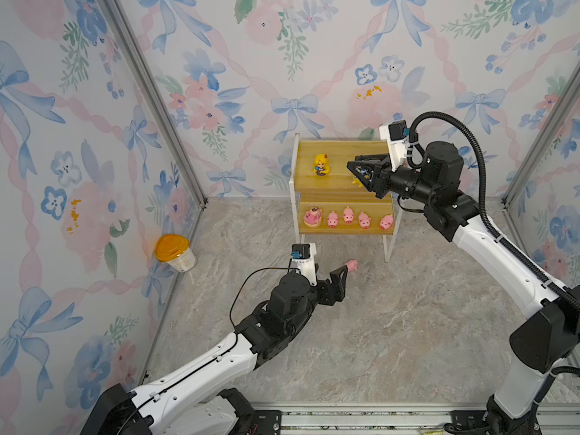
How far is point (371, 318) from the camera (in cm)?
93.6
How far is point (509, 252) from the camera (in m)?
0.520
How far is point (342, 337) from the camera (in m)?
0.900
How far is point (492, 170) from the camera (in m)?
1.159
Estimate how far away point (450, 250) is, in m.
1.092
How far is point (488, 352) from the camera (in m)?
0.876
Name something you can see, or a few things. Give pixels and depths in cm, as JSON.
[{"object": "yellow bear toy", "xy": [321, 160], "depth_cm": 78.7}, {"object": "pink pig toy lying", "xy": [364, 221], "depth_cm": 92.8}, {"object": "pink bear toy on cookie", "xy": [312, 218], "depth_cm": 92.4}]
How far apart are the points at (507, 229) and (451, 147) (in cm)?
71.7
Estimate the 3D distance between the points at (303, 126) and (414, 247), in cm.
54.6
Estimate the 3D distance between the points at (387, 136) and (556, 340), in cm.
43.6
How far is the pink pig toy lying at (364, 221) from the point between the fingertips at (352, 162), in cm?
25.5
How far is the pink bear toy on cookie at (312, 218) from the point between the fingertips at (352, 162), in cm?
26.5
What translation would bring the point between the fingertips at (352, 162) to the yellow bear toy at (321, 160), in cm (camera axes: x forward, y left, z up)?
7.9, 7.2, 2.2
